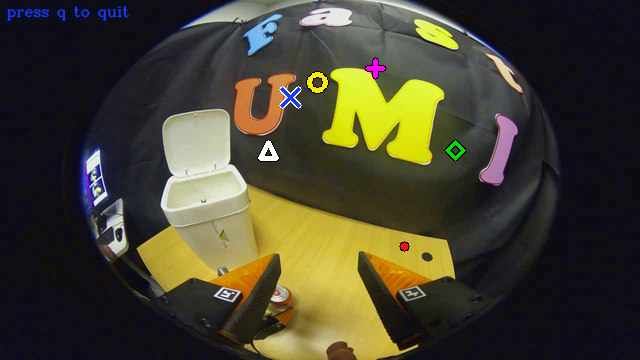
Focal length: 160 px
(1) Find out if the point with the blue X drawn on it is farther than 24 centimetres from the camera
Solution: yes
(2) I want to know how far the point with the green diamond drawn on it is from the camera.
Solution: roughly 35.0 centimetres
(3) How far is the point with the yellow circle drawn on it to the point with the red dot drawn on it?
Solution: roughly 73.5 centimetres
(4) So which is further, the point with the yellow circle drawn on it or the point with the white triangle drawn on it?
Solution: the point with the white triangle drawn on it
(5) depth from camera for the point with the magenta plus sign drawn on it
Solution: roughly 34.5 centimetres
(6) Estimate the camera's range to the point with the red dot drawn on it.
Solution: roughly 51.7 centimetres
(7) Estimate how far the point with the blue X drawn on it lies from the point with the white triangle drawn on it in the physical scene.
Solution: roughly 25.6 centimetres
